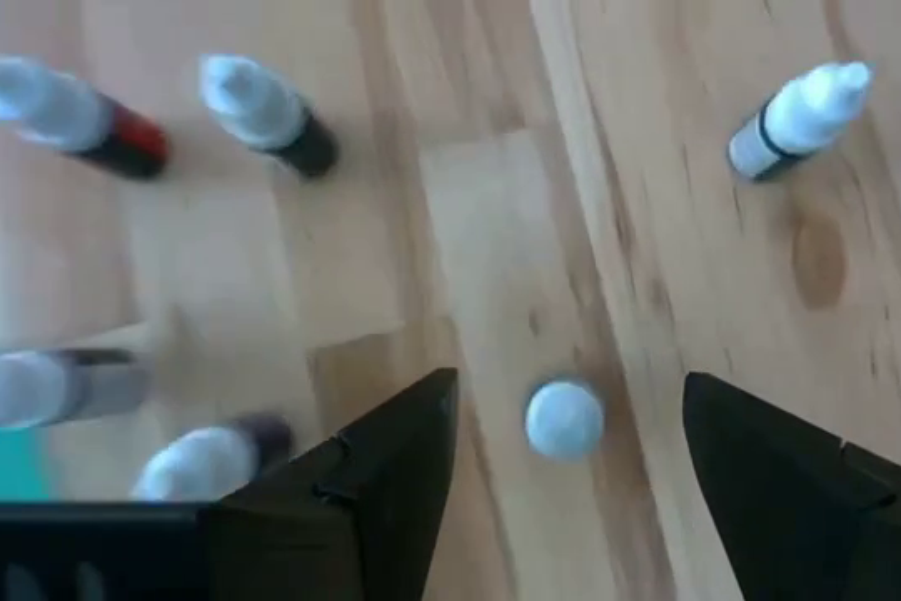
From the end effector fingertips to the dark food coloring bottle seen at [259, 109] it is 96mm.
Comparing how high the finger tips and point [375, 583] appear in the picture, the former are higher.
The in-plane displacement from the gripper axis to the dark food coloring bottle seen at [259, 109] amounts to 72mm to the left and 56mm up.
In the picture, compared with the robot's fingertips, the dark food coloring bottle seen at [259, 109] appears higher.
